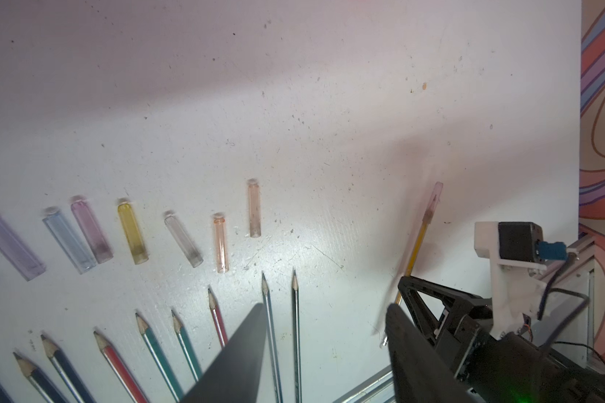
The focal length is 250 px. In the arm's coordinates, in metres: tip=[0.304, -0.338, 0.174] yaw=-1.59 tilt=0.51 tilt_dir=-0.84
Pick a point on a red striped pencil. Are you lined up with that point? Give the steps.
Red striped pencil: pixel (108, 352)
Going straight down, the gripper lands at: (264, 215)
Gap right in the image: about -0.131 m
Gap up in the image: about -0.100 m
Image right, in the arm's axes = (cos(yaw), sin(yaw)) = (cos(-1.59), sin(-1.59)) = (-0.019, -1.000)
Image up, in the arm's axes = (-sin(yaw), cos(yaw)) = (1.000, -0.019)
Move = gap right * image right + gap up * image up = -0.131 * (-0.019, -1.000) + (-0.100) * (1.000, -0.019) = (-0.098, 0.133) m
New position = tip + move = (0.304, -0.338) + (-0.098, 0.133) = (0.206, -0.205) m
Length of the move = sqrt((-0.098)^2 + 0.133^2) = 0.165 m
Lined up (within 0.02 m)? 0.165 >= 0.02, so no
